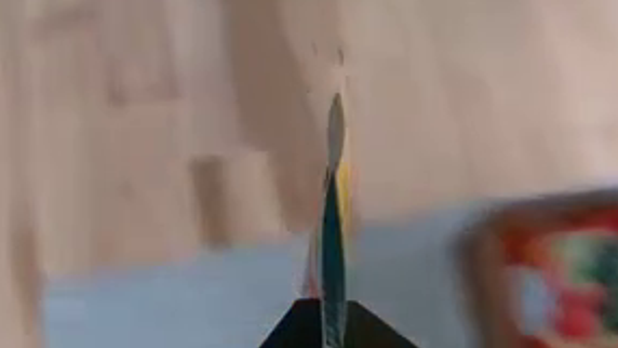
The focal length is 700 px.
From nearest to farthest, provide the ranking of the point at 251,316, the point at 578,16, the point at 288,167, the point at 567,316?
1. the point at 567,316
2. the point at 251,316
3. the point at 288,167
4. the point at 578,16

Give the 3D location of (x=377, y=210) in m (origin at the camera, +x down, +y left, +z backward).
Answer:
(0.021, -0.037, -0.394)

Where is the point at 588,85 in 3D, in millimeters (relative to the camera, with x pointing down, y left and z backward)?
(-52, -165, -427)

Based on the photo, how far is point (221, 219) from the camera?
388mm

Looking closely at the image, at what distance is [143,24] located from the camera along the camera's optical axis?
429 mm

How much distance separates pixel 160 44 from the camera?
42.5 centimetres

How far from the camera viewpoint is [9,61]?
416 mm

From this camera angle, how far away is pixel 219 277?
1.234ft

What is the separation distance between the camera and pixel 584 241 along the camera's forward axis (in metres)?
0.329

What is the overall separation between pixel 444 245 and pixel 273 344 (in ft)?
1.023

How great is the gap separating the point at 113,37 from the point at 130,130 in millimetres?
63

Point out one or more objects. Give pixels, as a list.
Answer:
- yellow tea packet [333, 228]

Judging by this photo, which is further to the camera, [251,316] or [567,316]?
[251,316]

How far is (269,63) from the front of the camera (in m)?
0.423

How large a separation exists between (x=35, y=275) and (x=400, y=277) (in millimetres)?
198

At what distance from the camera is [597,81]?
42.8 cm

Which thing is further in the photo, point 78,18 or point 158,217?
point 78,18

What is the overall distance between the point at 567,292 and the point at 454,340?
0.221 feet
